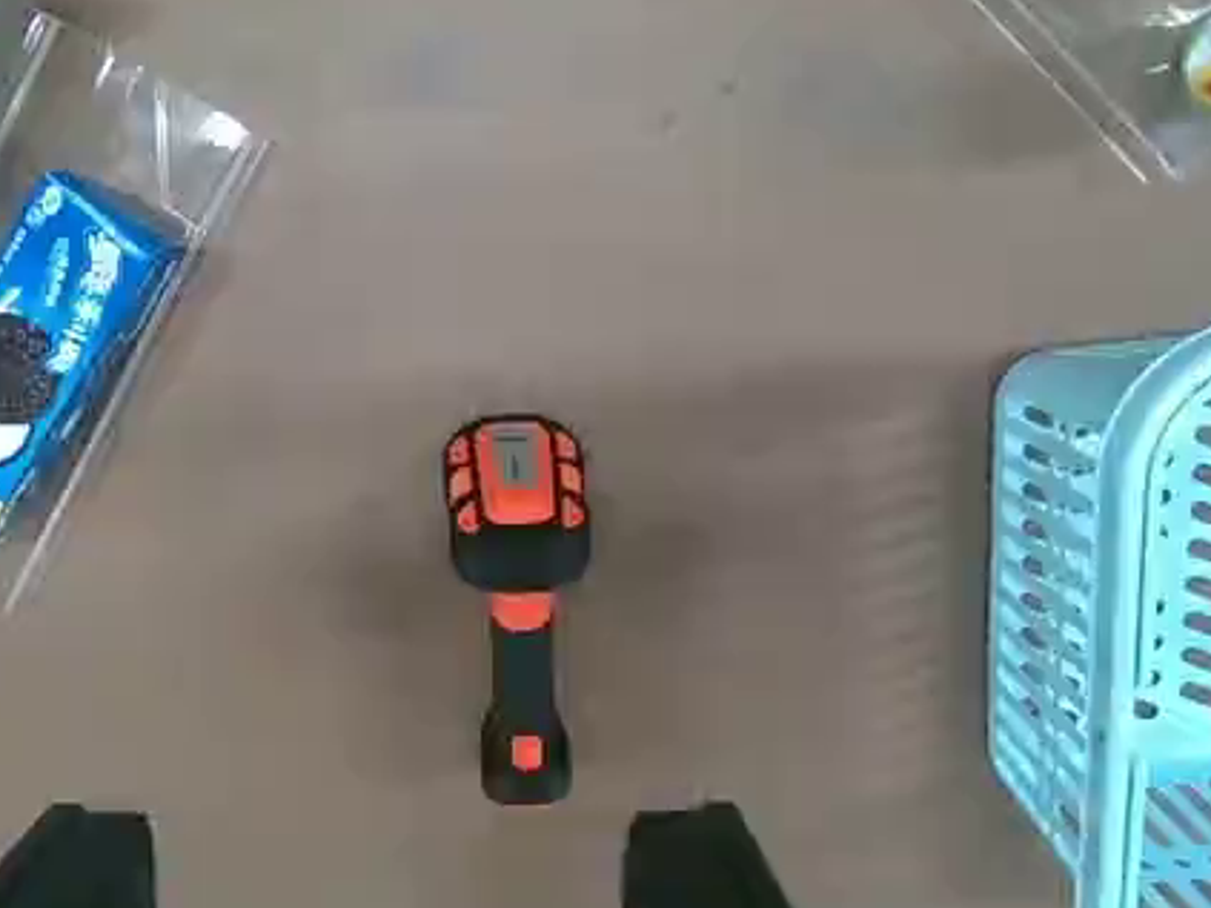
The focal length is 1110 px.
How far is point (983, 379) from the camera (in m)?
0.597
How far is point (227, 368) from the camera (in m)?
0.591
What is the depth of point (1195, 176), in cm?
57.1
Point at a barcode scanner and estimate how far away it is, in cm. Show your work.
Location: (516, 585)
Endpoints: (509, 417), (541, 802)
Apparent size = √((541 - 509)² + (802 - 417)²) = 386 px
Real size ≈ 20.2 cm
Depth = focal length · real size / apparent size = 1110 · 20.2 / 386 = 58.1 cm
